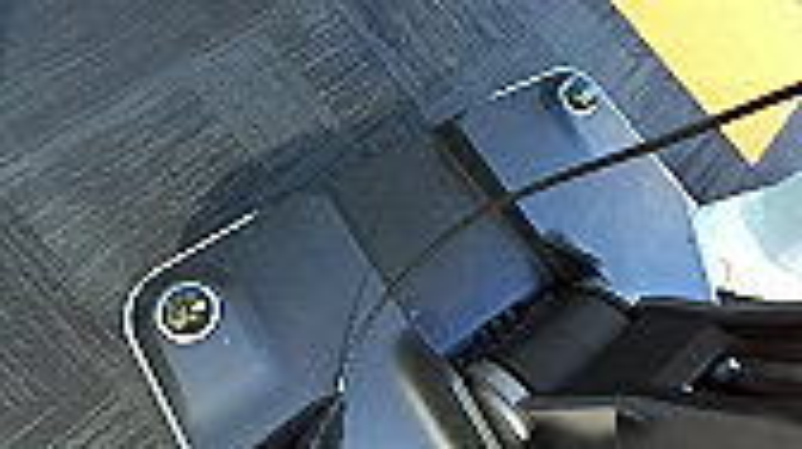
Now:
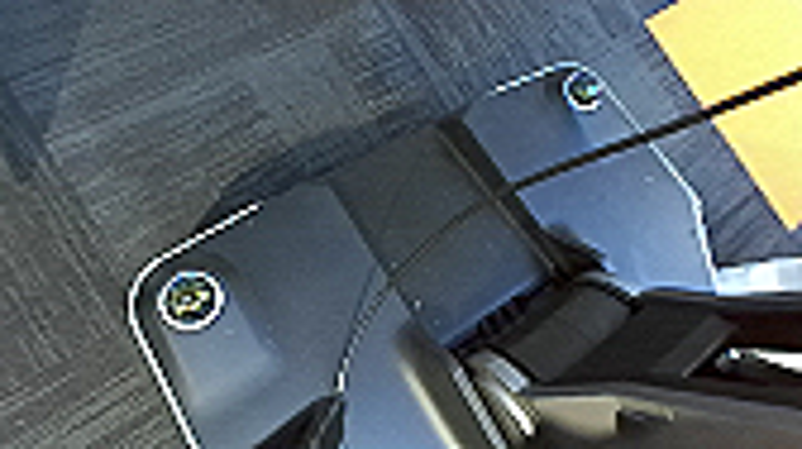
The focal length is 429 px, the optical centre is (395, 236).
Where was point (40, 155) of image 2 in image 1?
out of view
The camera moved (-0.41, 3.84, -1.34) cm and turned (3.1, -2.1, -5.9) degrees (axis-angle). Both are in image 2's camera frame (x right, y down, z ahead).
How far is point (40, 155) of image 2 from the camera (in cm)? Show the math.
In image 1: out of view, so can't triangulate
Estimated depth: about 63.0 cm
